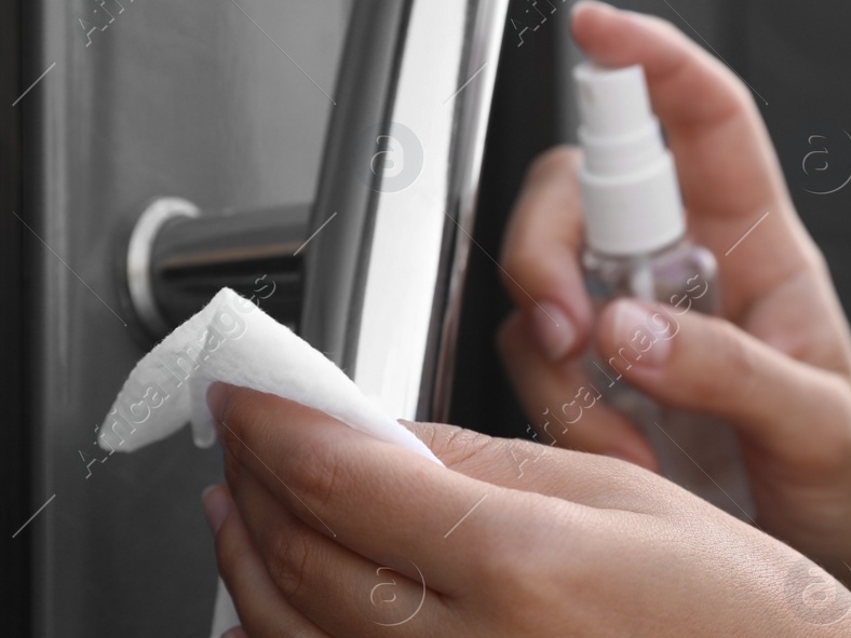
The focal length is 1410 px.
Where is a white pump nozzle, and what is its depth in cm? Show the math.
Position in the image: (624, 164)
Opposite edges: (604, 68), (644, 253)
Apparent span = sqrt((644 - 604)^2 + (253 - 68)^2) = 189 px
Physical span ≈ 4.6 cm
Depth = focal length * physical span / apparent span = 1410 * 4.6 / 189 = 34.3 cm
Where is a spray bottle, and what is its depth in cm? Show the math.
Position in the image: (648, 273)
Opposite edges: (596, 66), (721, 508)
Apparent span = sqrt((721 - 596)^2 + (508 - 66)^2) = 459 px
Physical span ≈ 11.7 cm
Depth = focal length * physical span / apparent span = 1410 * 11.7 / 459 = 35.9 cm
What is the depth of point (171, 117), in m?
0.317
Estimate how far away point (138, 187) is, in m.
0.310
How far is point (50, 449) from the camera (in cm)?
29.3
